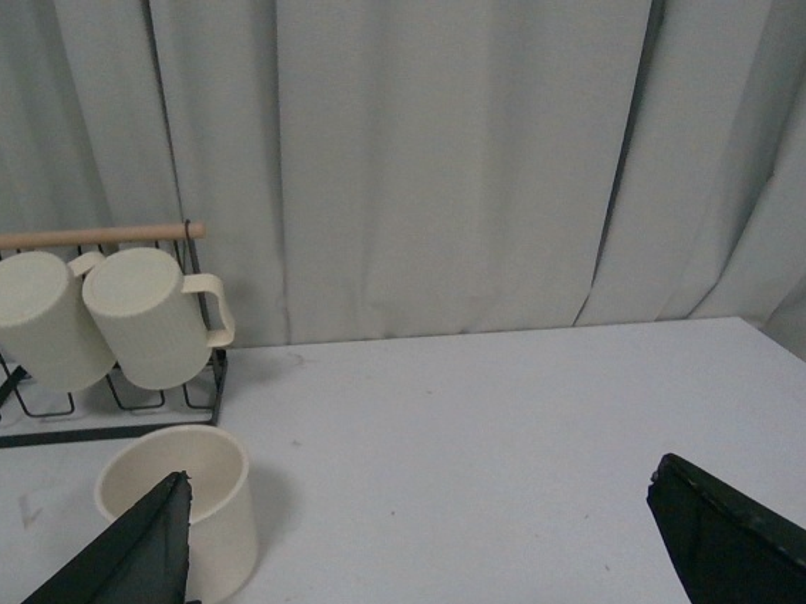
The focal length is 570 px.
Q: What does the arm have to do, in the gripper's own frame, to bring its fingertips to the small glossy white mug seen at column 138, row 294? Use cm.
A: left: 16.9, down: 10.8, forward: 31.0
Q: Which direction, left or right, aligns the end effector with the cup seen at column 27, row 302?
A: left
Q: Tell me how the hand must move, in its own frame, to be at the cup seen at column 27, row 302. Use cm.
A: left: 24.8, down: 10.9, forward: 30.0
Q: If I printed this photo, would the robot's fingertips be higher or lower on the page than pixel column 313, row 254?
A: lower
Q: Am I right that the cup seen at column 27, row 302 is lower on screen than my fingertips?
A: no
